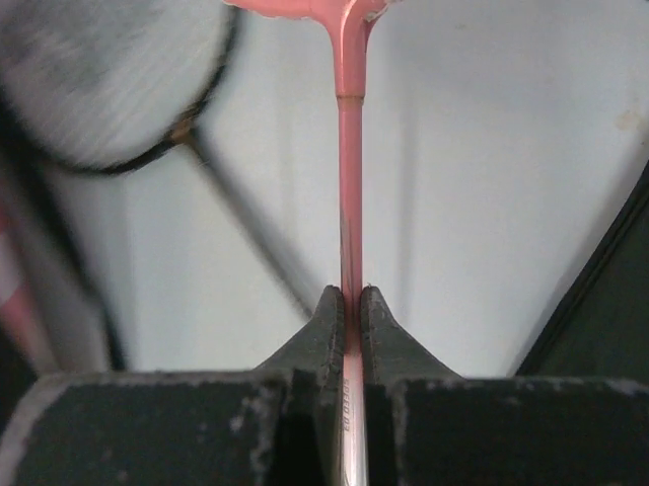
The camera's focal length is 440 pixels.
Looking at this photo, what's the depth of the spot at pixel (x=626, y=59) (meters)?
Approx. 0.173 meters.

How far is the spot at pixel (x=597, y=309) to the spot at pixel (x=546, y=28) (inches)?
Approx. 4.9 inches.

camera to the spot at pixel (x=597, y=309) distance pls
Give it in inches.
Approx. 7.0 inches.

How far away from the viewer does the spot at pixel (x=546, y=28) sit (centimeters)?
Approx. 18.4 centimeters.

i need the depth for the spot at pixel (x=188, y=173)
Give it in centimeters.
Approx. 25.9 centimeters.

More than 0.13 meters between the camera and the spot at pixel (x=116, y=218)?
Yes.

